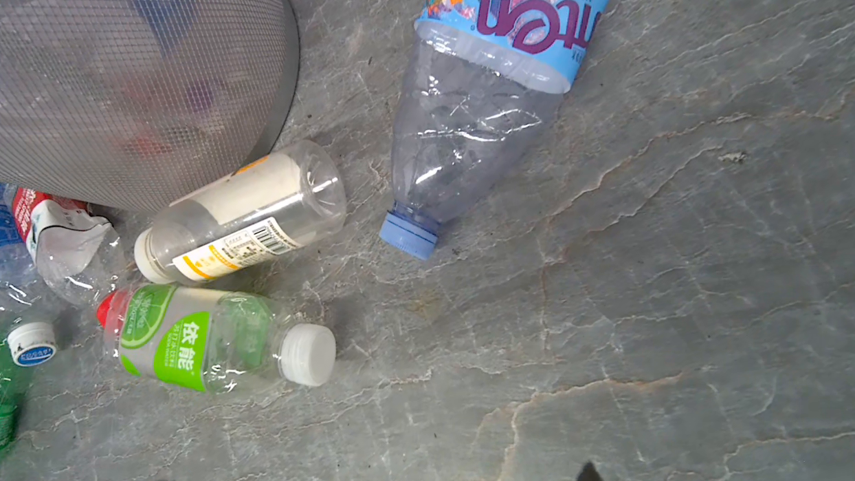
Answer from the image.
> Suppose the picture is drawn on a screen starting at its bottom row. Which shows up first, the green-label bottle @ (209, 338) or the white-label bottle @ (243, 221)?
The green-label bottle
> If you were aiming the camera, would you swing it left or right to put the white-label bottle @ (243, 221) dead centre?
Left
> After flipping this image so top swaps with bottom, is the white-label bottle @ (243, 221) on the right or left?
Left
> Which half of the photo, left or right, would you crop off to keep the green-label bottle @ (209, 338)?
Right
